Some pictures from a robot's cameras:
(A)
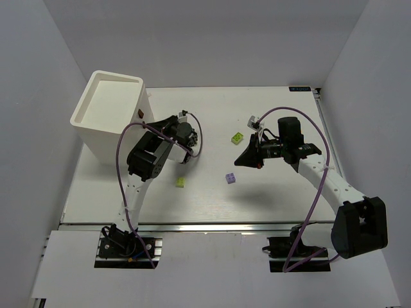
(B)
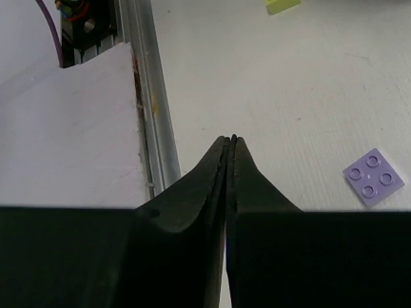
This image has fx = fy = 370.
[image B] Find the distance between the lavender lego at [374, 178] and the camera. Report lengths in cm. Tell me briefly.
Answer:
It's about 27.5 cm away.
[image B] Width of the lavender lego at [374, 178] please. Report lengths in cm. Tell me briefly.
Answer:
Something like 3.3 cm.
